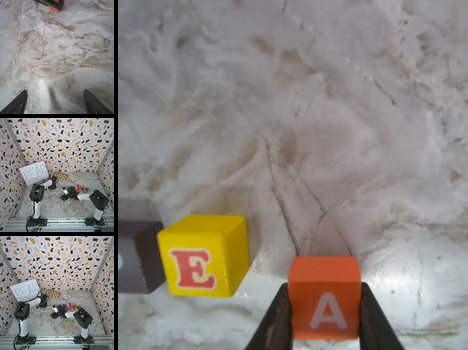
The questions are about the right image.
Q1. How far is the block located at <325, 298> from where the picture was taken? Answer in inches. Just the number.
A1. 3.1

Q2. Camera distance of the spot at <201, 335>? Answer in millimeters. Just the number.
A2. 124

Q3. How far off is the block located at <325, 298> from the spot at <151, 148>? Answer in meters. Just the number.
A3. 0.100

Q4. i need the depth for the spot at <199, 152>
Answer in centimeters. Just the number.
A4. 10.0

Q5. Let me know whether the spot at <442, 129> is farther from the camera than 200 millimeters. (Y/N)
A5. N.

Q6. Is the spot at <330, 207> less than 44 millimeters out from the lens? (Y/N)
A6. N.

